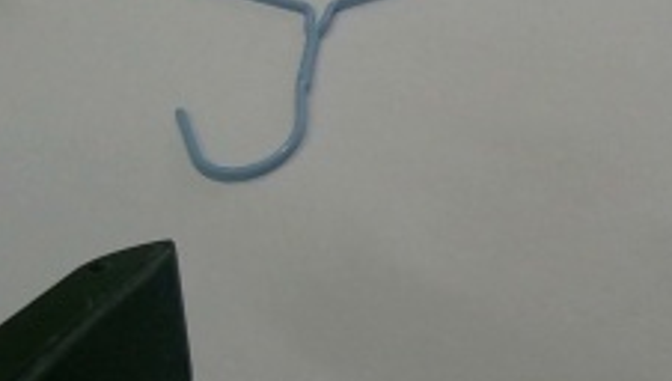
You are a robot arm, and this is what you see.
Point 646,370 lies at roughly 184 mm from the camera.
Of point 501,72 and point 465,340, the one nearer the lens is point 465,340.
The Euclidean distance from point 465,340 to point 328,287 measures 53 mm.
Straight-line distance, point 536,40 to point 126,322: 240 mm.
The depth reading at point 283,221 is 251 mm.
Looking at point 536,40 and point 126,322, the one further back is point 536,40.
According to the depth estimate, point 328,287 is 230 mm from the camera.
